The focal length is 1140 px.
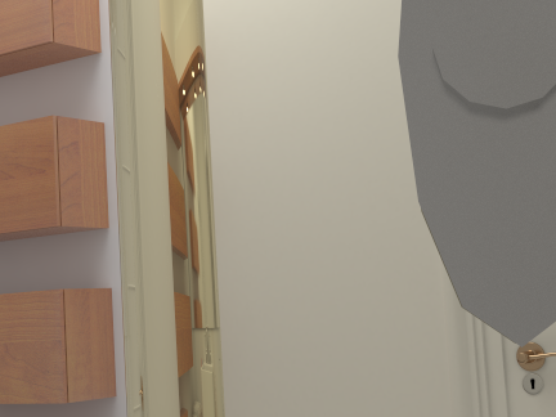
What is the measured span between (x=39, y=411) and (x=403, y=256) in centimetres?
261

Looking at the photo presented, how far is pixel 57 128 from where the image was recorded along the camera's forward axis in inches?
98.9

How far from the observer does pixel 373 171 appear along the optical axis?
0.22 metres

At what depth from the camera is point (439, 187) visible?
213 mm

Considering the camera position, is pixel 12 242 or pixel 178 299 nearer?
pixel 178 299

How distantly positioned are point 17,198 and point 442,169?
7.94 feet

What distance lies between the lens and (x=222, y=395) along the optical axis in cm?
22

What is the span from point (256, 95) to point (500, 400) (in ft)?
0.25

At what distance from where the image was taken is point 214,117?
23 cm

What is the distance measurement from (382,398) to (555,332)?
0.03 meters

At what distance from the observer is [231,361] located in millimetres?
222

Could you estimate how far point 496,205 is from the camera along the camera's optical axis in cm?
21

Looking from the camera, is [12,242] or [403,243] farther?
[12,242]

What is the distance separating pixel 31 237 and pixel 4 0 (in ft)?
1.85

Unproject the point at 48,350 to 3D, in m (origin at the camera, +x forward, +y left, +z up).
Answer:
(2.48, 0.50, -0.31)

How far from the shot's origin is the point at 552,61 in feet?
0.67

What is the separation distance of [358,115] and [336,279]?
0.11ft

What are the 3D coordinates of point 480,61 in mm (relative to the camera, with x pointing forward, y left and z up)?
(206, -37, 27)

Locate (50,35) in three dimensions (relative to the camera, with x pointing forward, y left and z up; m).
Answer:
(2.52, 0.50, 0.38)

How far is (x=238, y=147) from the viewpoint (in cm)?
23

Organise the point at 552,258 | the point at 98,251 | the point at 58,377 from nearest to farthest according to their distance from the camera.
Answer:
the point at 552,258 < the point at 58,377 < the point at 98,251

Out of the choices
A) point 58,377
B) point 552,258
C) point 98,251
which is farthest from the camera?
point 98,251
